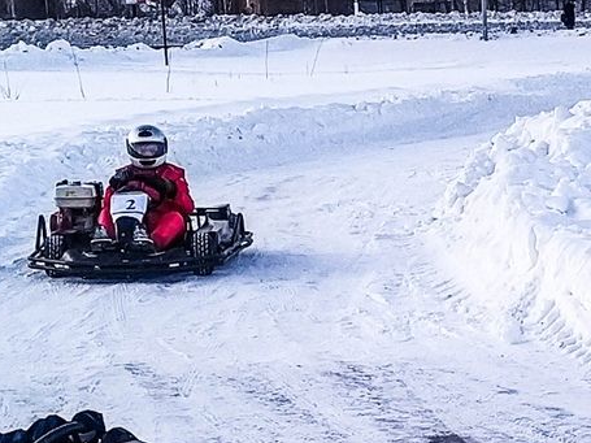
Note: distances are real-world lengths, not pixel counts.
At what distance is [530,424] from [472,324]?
2.40 metres

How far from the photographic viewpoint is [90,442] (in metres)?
5.39

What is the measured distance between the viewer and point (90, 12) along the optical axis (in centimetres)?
6984

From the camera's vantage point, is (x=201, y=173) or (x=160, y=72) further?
(x=160, y=72)

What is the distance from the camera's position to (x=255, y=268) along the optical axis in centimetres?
1265

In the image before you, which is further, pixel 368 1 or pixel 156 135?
pixel 368 1

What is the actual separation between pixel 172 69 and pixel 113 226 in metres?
27.0

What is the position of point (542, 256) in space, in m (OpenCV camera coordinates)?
(1.75, 0.26, 10.57)

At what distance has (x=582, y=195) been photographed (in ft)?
40.8

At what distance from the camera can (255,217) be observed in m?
15.5

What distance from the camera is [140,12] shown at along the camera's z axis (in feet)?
203

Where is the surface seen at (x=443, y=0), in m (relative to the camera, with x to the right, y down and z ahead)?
(6.93, -10.41, 70.67)

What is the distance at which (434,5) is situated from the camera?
70.1 meters

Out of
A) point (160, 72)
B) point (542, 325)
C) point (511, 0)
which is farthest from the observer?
point (511, 0)

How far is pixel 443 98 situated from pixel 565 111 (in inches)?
258

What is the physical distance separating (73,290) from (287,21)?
43804 millimetres

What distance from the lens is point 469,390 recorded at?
843 centimetres

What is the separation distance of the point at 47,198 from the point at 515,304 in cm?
795

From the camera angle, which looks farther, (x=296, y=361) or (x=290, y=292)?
(x=290, y=292)

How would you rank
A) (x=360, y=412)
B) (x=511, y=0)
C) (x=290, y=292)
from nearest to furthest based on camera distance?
1. (x=360, y=412)
2. (x=290, y=292)
3. (x=511, y=0)

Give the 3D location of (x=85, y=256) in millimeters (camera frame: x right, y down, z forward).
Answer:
(-1766, 291, 12134)

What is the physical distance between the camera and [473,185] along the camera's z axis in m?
14.8

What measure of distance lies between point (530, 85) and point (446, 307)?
1911 centimetres
